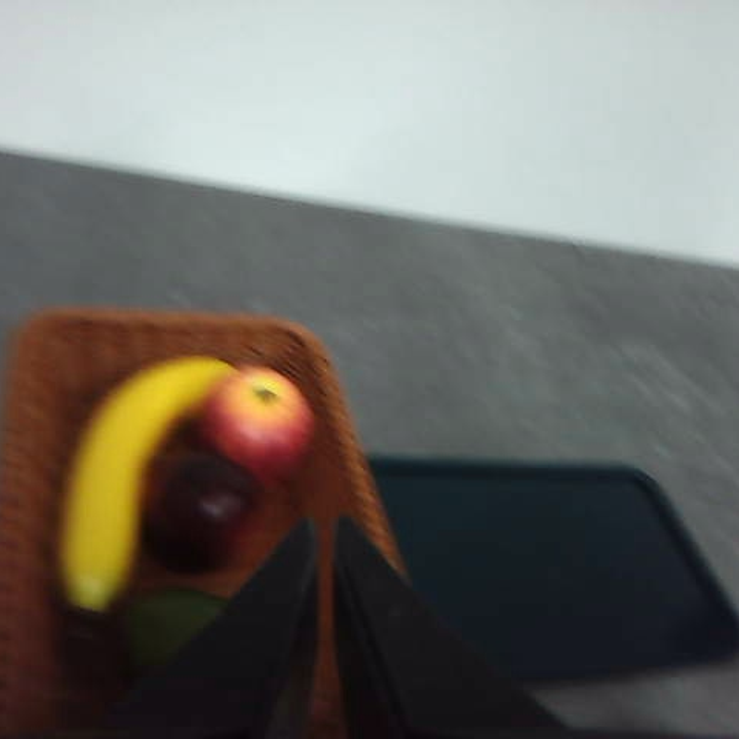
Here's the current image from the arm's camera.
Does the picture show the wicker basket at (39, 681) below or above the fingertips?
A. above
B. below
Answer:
B
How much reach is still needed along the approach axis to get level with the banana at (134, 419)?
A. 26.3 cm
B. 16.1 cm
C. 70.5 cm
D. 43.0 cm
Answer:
A
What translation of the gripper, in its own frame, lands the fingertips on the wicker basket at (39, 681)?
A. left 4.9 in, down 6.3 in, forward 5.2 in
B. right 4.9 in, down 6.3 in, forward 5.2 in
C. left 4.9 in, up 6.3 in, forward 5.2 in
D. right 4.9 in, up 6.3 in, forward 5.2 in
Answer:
A
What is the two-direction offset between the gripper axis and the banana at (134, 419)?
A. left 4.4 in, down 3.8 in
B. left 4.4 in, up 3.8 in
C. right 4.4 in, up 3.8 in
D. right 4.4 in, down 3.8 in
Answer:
A
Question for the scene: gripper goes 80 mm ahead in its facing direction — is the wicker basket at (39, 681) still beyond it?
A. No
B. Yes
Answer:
B
